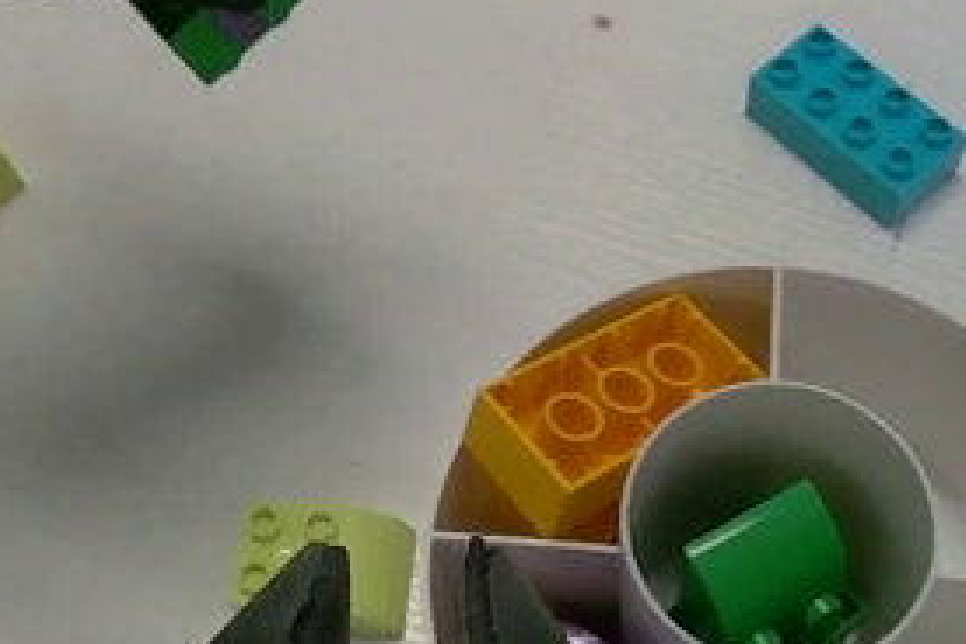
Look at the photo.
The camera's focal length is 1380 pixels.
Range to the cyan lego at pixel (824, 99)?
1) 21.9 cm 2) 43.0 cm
2

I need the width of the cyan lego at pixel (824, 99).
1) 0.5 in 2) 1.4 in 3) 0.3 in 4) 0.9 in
2

